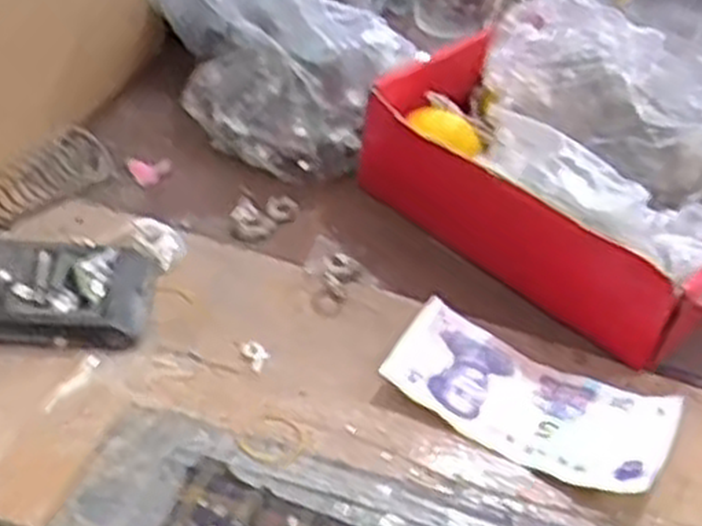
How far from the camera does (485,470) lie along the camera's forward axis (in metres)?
0.425

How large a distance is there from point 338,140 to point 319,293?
131 millimetres

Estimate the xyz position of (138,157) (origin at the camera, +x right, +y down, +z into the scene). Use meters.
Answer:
(-0.138, -0.069, 0.587)

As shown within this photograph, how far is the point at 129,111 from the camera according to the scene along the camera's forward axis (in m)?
0.609

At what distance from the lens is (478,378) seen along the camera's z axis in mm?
463

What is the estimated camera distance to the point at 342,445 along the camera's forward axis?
0.426 metres

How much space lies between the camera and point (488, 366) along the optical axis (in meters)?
0.469

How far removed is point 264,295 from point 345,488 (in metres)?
0.129

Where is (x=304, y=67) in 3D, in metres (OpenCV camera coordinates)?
(-0.029, -0.120, 0.557)

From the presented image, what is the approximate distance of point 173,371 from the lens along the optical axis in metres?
0.447

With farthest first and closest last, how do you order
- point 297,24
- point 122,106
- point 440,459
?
point 122,106
point 297,24
point 440,459

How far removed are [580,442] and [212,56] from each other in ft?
1.206

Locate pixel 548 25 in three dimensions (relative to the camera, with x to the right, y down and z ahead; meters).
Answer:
(0.123, -0.148, 0.569)

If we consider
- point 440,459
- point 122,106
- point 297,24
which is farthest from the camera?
point 122,106

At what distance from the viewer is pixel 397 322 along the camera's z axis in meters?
0.482

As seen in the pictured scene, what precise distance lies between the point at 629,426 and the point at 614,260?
7.9 cm

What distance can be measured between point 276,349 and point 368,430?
66 mm

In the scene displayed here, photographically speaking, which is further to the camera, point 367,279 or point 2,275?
point 367,279

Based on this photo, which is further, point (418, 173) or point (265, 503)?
point (418, 173)

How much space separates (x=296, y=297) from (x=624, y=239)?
0.561 ft

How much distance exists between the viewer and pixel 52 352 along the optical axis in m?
0.446

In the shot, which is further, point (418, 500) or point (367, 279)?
point (367, 279)

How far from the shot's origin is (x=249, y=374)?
450mm
